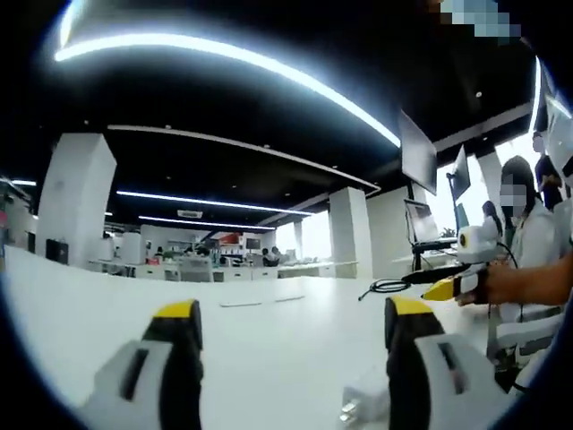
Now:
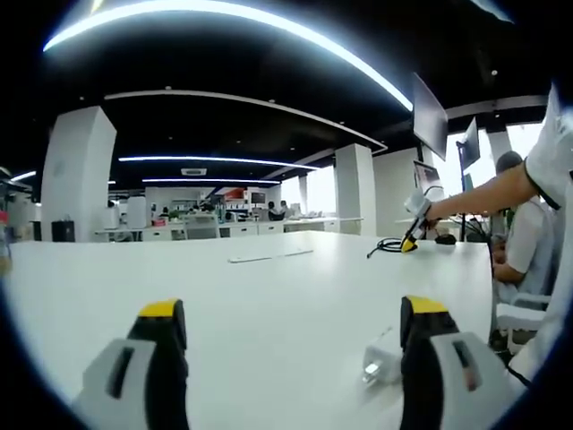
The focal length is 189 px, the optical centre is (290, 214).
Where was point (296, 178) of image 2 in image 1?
[291, 224]
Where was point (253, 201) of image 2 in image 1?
[248, 246]
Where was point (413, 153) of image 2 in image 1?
[403, 192]
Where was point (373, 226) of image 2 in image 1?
[369, 269]
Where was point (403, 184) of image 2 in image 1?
[395, 224]
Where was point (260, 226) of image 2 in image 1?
[255, 271]
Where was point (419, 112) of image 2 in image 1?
[407, 148]
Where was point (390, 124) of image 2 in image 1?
[381, 164]
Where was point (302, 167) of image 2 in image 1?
[296, 212]
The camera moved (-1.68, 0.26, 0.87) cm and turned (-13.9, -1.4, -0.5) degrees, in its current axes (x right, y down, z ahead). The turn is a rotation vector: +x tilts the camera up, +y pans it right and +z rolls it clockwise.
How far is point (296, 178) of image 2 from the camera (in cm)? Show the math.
Match in image 1: (291, 224)
Lens distortion: small
With the camera's turn undone = (291, 224) rotated by (13.9, 1.4, 0.5) degrees = (296, 178)
Parallax in x = 296 - 296 = 0 px, too small to triangulate
Depth ≈ 646.0 cm
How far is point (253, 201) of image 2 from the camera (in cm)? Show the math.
Match in image 1: (248, 246)
Lens distortion: small
With the camera's turn undone = (248, 246) rotated by (13.9, 1.4, 0.5) degrees = (253, 199)
Parallax in y = 199 - 201 = -2 px, too small to triangulate
Depth ≈ 588.0 cm
